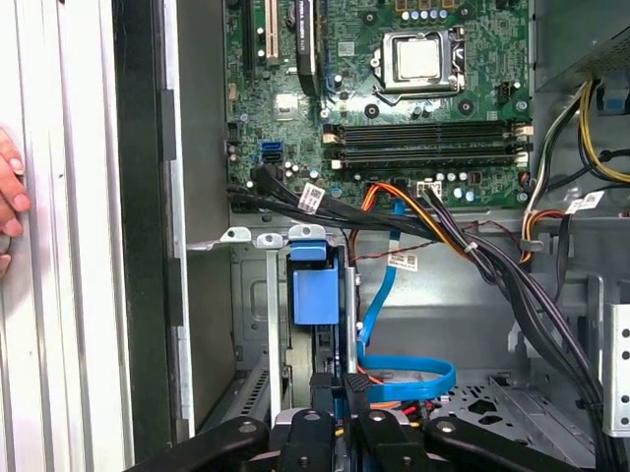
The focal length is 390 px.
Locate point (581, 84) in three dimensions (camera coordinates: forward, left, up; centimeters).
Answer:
(30.1, -20.9, 12.3)

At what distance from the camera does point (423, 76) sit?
30.9 cm

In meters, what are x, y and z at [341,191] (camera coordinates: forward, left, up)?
(0.320, -0.023, 0.041)

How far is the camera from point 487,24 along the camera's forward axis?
0.310m

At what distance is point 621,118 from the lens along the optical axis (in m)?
0.314

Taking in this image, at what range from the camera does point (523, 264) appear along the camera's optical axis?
288 mm

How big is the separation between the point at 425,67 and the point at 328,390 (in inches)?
10.53

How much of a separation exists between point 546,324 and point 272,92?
0.272 metres

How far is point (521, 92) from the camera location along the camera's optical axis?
0.310m

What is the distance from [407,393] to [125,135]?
0.552 ft

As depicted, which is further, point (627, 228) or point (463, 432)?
point (627, 228)

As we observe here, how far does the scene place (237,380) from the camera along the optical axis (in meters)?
0.327

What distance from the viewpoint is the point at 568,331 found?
223mm

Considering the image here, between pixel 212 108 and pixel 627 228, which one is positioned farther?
pixel 212 108

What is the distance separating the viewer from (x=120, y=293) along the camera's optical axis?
1.189 feet

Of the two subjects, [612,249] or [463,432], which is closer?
[463,432]

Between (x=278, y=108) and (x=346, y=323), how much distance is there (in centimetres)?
20.3

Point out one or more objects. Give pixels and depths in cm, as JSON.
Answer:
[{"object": "disk", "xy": [313, 296], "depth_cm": 18.7}]
